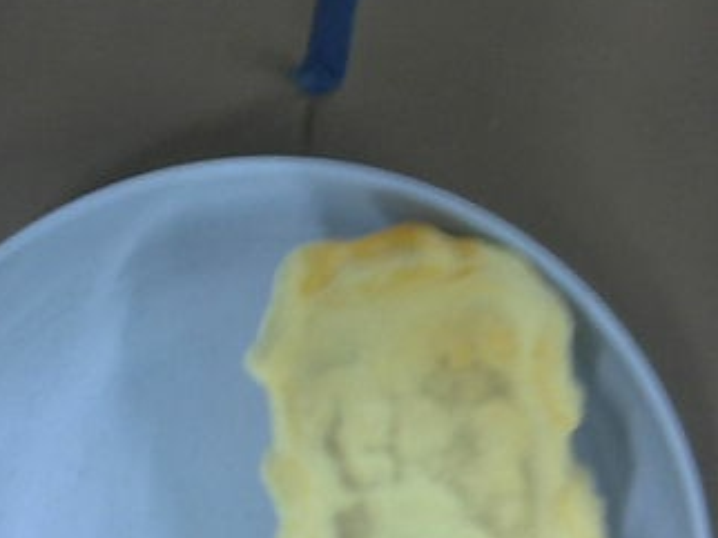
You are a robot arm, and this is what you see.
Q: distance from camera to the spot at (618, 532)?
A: Depth: 24.9 cm.
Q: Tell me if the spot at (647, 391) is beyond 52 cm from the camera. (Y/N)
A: N
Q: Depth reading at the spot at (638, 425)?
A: The spot at (638, 425) sits about 23.6 cm away.
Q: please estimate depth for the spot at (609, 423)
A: Its depth is about 24.6 cm.
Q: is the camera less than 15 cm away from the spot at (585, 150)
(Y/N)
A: N
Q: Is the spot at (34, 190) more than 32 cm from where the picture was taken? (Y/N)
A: N
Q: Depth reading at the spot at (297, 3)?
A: 24.4 cm or so.
